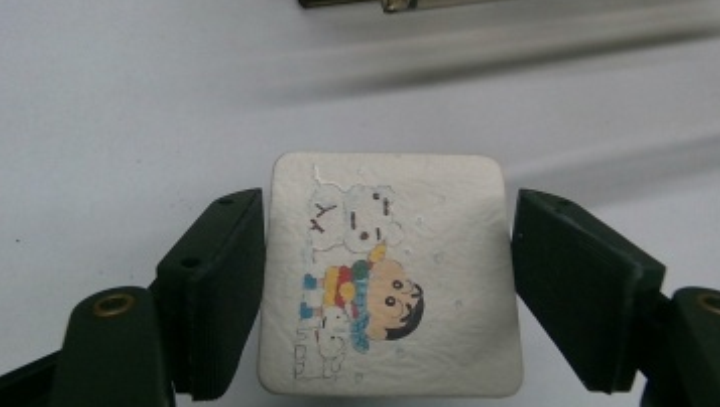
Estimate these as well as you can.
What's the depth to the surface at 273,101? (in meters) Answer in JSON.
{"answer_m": 0.178}
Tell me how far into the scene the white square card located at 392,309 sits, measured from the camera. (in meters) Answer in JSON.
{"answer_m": 0.092}
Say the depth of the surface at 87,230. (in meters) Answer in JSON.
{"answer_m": 0.146}
